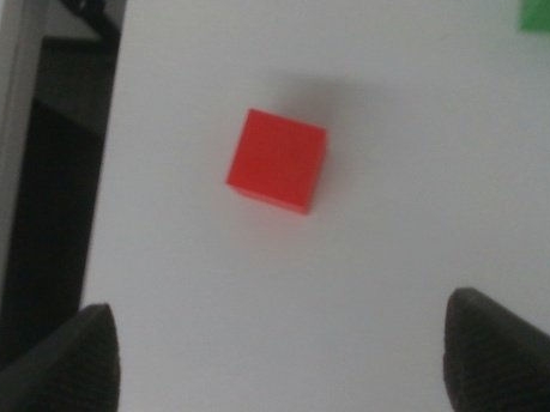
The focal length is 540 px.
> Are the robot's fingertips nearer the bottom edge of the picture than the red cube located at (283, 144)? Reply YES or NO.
YES.
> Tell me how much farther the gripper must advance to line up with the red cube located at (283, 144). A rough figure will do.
0.21 m or so.
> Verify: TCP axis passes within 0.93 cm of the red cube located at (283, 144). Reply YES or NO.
NO.
